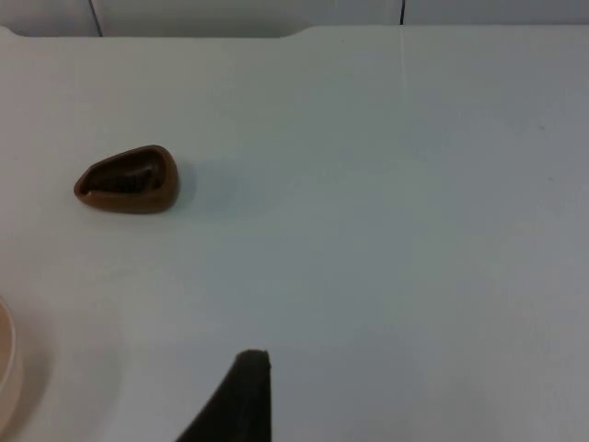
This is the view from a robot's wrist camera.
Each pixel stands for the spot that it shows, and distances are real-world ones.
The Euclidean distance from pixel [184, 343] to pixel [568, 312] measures 11.8 in.
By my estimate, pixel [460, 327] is 17.1 in from the camera.
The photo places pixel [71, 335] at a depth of 17.5 in.
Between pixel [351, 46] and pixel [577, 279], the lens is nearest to pixel [577, 279].
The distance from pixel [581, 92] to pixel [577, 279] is 10.4 in.
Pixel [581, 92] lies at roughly 24.4 in from the camera.
